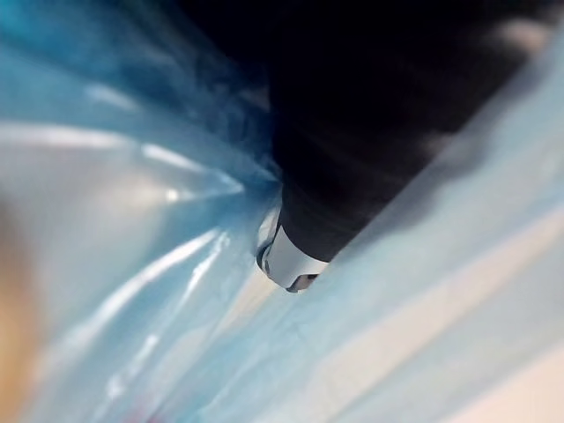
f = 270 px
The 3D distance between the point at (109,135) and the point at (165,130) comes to 2.2 cm.
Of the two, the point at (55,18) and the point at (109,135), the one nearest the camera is the point at (55,18).
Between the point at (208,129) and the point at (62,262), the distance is 9.6 cm.
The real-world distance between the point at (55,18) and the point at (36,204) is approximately 7.1 cm.
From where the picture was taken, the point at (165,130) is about 11.7 cm away.
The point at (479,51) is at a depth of 5.1 cm.
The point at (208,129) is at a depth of 11.8 cm.
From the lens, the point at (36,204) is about 11.1 cm away.
